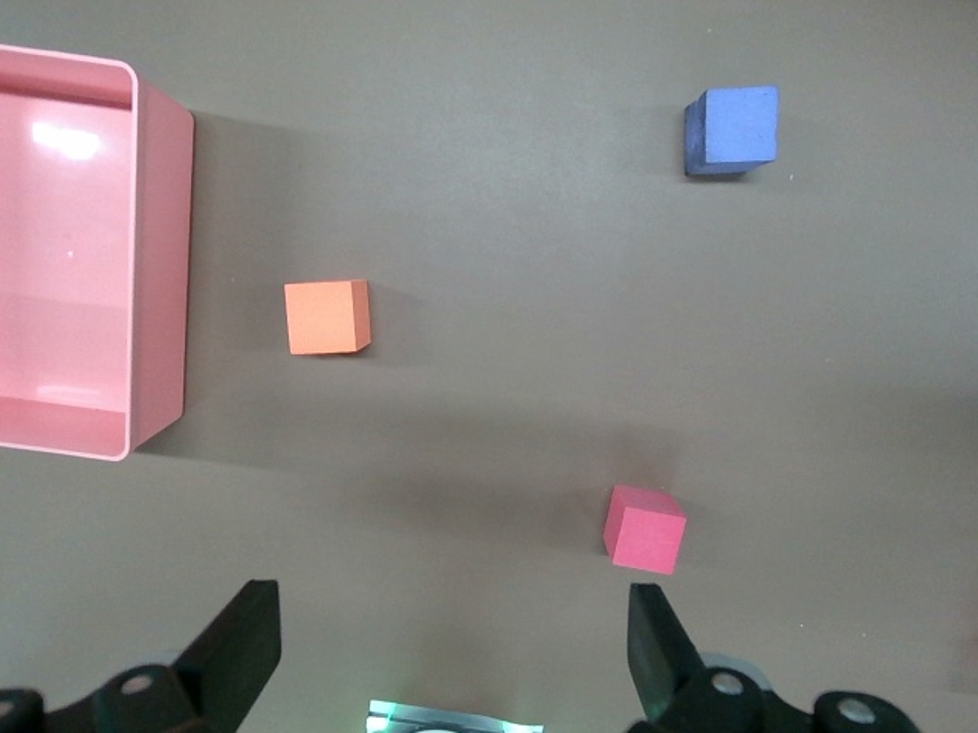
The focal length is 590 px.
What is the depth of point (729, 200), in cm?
55.2
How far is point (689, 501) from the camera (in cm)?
60.5
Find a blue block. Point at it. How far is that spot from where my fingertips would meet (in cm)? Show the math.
Where the fingertips would meet: pixel (456, 596), depth ≈ 16.4 cm
Blue block: pixel (731, 122), depth ≈ 48.4 cm
Ahead = object depth - fingertip depth = 48.4 - 16.4 = 32.0 cm
Right of the fingertips ≈ 20.6 cm
Down from the fingertips ≈ -26.8 cm
Total distance = √(ahead² + right² + down²) = √(32.0² + 20.6² + (-26.8)²) = 46.5 cm
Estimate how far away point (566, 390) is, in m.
0.586
